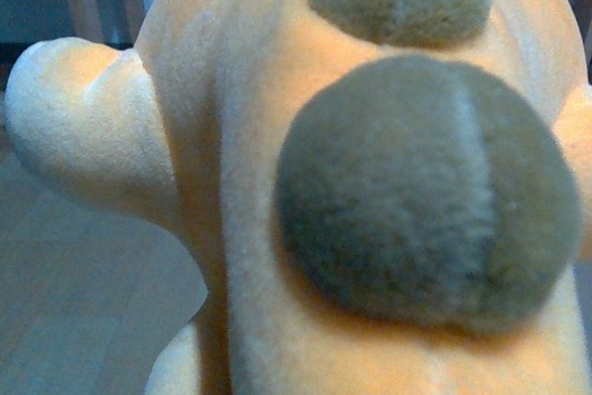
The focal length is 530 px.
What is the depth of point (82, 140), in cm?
11.0
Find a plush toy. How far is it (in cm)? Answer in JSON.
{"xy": [350, 105], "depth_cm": 5.1}
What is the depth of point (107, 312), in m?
0.752
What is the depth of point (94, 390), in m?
0.653
